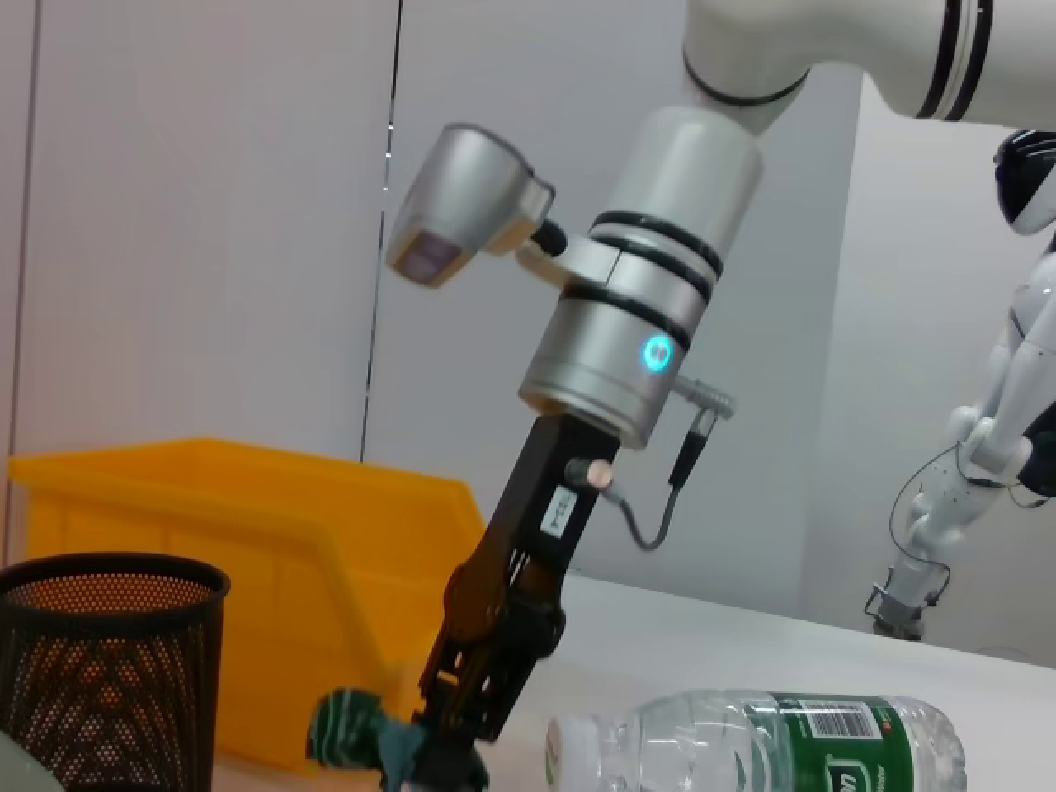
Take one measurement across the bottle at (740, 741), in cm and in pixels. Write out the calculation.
True size ≈ 18.4 cm
Edge pixels: (546, 741), (959, 741)
Size in the image = 959 − 546 = 413 px
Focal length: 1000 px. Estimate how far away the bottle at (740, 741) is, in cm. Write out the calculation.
Distance = focal length × true size ÷ size in the image = 1000 × 18.4 ÷ 413 = 44.6 cm
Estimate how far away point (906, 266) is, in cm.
204.8
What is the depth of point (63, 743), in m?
0.337
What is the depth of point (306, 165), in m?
0.779
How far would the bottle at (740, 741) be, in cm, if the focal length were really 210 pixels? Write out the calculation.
Distance = focal length × true size ÷ size in the image = 210 × 18.4 ÷ 413 = 9.4 cm
